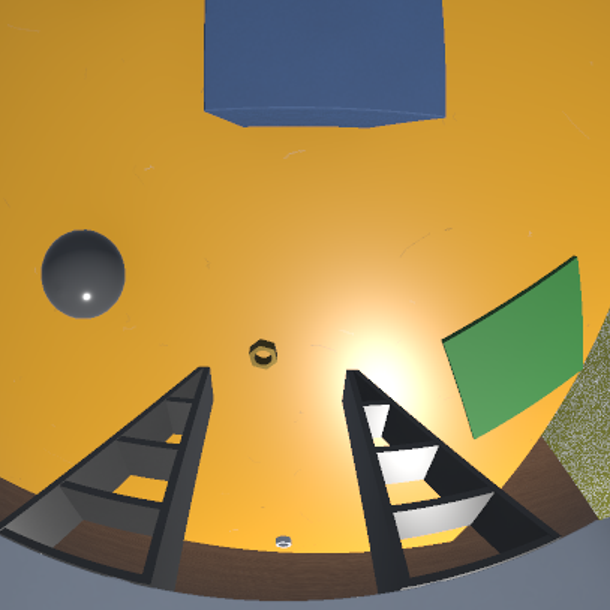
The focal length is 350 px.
Compute the distance along the gripper's forward axis from the finger tips to the nut at 263,360. Measure in inches. Just the number.
2.8
Does the tile at 519,349 lie left or right of the jaws?
right
Aligning with the block at 322,14. Lateral correction? Vertical correction? Measure in inches. Just the number. Count right and down as positive.
0.4, -3.6
What's the spacing between the jaw tips and point 120,195? Measure in inches. Just the number.
4.4
lateral/vertical alignment correction for the ball at 83,275
Measure in inches. Just the number. Count right and down as positive.
-3.0, -0.7
